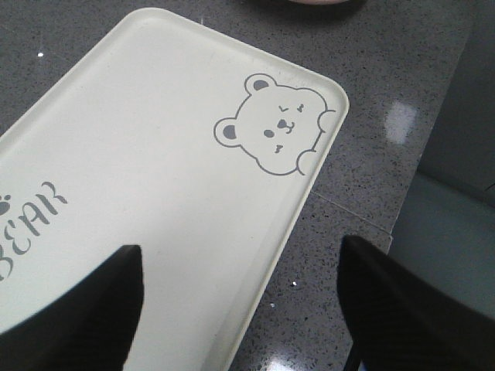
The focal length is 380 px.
Straight-line distance, gripper fingertips to the tray seen at (181, 143) in metres?

0.257m

